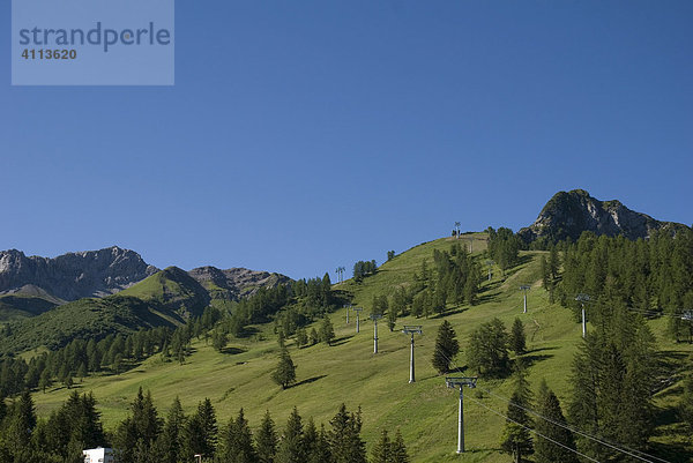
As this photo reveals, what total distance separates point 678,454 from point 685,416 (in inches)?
245

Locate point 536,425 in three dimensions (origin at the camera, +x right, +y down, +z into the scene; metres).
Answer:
(22.29, 22.77, 78.44)

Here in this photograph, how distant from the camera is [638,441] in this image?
74.8 metres

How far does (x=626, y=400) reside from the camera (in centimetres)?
7762

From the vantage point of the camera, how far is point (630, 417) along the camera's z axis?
75812 mm

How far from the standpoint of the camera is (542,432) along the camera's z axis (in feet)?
253

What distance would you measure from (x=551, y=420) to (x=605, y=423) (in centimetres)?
672

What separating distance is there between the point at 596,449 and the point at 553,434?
15.7 ft

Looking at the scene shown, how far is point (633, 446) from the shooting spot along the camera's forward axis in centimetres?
7469

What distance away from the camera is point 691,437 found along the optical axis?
77688mm

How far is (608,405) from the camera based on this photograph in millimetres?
79375

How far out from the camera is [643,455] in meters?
74.2

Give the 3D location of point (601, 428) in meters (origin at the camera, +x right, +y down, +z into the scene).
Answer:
(29.62, 22.97, 77.75)

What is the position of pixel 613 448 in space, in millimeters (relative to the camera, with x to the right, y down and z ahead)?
(29822, 24219, 74562)

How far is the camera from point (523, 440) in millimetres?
79938

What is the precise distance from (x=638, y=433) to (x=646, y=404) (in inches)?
148

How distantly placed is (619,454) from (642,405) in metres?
6.21
